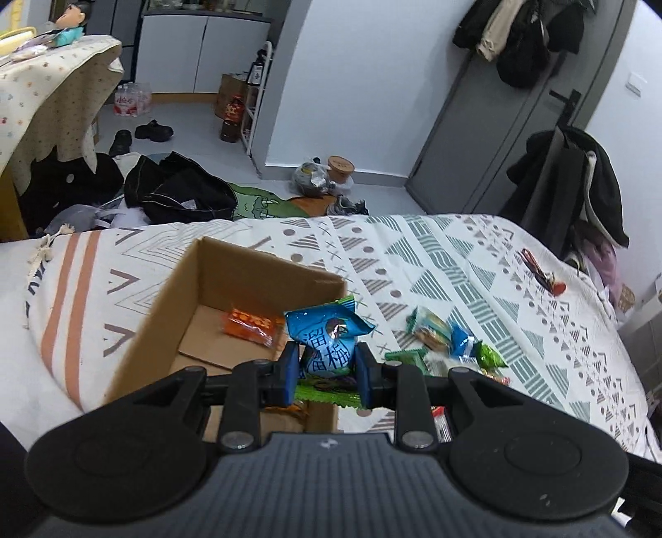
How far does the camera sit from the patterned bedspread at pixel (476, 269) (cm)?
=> 55.0 cm from the camera.
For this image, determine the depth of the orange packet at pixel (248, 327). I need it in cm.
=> Roughly 30.7 cm.
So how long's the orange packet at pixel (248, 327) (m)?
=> Around 0.056 m, longest side.
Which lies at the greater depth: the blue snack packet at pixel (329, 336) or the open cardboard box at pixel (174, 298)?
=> The open cardboard box is further away.
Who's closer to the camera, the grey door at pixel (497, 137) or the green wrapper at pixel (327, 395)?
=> The green wrapper is the nearer one.
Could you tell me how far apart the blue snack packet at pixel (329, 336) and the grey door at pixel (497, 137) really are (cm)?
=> About 153.4 cm.
